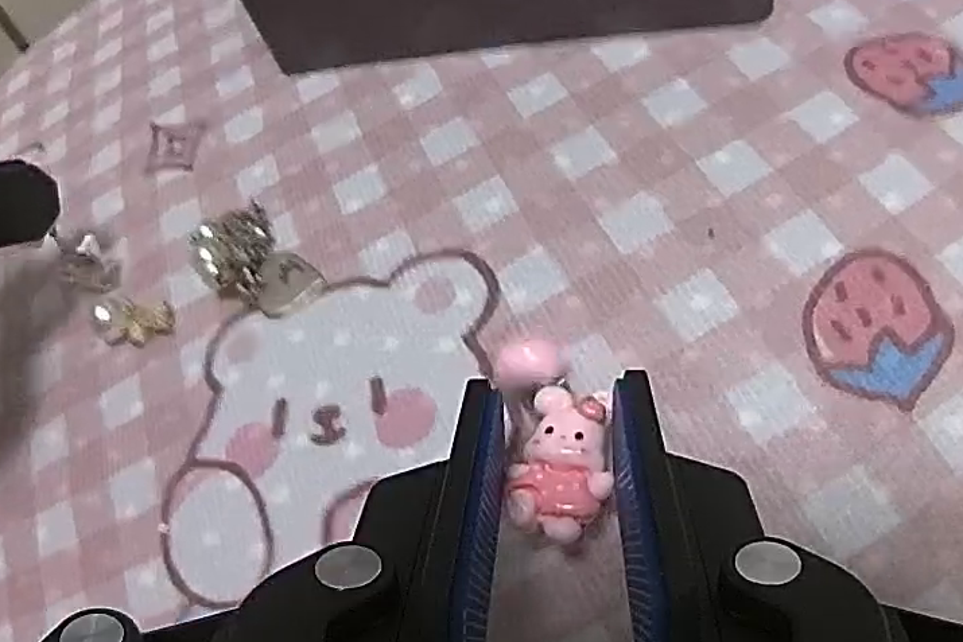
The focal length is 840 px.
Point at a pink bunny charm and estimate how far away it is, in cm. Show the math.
Location: (560, 483)
Opposite edges: (541, 533), (590, 398)
Size in the image = √((590 − 541)² + (533 − 398)²) = 144 px
Real size ≈ 2.3 cm
Distance = focal length × real size / size in the image = 840 × 2.3 / 144 = 13.4 cm
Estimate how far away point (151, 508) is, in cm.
15.3
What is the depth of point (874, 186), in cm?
16.0
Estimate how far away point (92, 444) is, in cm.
16.7
